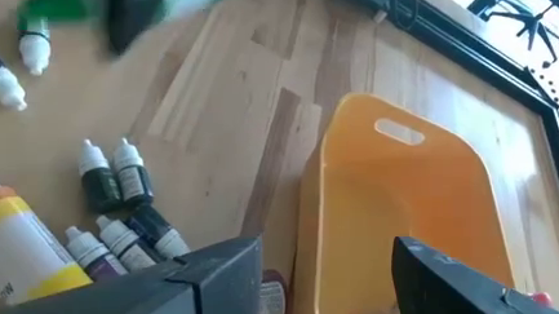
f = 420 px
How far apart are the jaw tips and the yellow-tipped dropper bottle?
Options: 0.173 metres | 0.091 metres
0.173 metres
